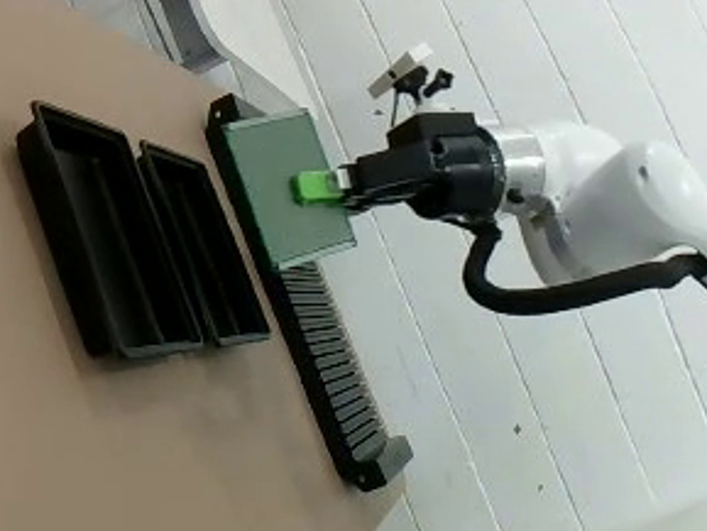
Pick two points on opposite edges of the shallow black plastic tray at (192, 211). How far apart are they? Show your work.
Physical size ≈ 18.6 cm
Edges: (166, 149), (241, 340)
Apparent size = √((241 − 166)² + (340 − 149)²) = 205 px
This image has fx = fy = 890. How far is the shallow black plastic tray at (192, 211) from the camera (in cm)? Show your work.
Distance from the camera = focal length × physical size / apparent size = 890 × 18.6 / 205 = 80.8 cm
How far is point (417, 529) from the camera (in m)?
2.165
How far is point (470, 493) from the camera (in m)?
2.135
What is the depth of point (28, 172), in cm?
56.7
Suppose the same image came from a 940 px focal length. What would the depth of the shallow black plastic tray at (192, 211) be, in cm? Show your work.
Distance from the camera = focal length × physical size / apparent size = 940 × 18.6 / 205 = 85.3 cm
